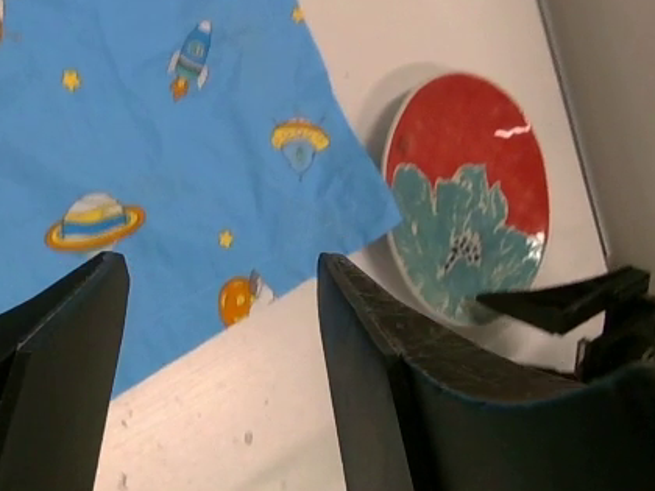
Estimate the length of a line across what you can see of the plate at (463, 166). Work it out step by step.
True size ≈ 21.1 cm
Edges: (454, 73), (480, 323)
Size in pixels = sqrt((480 - 454)^2 + (323 - 73)^2) = 251 px
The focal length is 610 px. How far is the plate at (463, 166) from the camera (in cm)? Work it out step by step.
Distance = focal length * true size / size in pixels = 610 * 21.1 / 251 = 51.3 cm
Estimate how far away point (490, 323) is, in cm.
55.2
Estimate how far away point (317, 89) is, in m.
0.463
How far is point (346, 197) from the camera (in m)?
0.471
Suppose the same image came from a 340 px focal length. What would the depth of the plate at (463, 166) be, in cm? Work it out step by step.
Distance = focal length * true size / size in pixels = 340 * 21.1 / 251 = 28.6 cm
